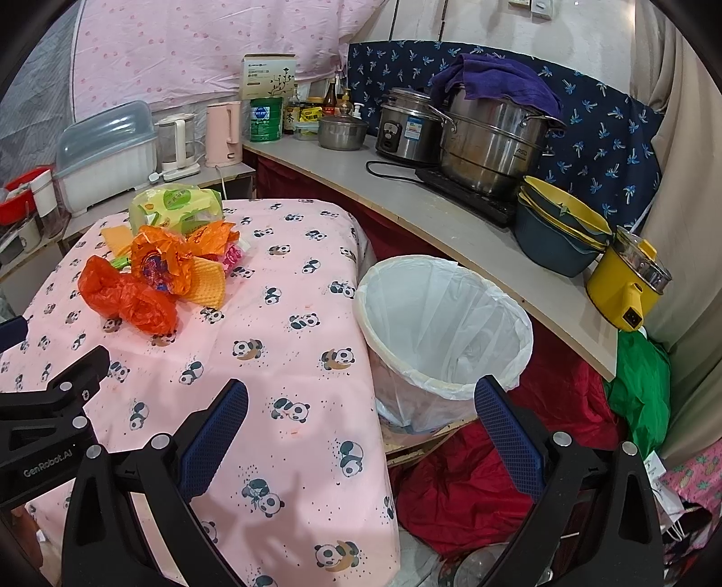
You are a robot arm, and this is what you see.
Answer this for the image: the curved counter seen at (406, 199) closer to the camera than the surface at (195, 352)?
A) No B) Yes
A) No
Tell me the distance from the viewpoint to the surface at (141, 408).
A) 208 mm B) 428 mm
A) 208 mm
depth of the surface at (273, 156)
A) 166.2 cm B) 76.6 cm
B) 76.6 cm
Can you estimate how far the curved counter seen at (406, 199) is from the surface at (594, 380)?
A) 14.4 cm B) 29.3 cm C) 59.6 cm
C) 59.6 cm
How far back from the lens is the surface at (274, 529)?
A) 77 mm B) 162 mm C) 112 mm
B) 162 mm
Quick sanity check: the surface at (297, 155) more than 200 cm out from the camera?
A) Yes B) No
B) No
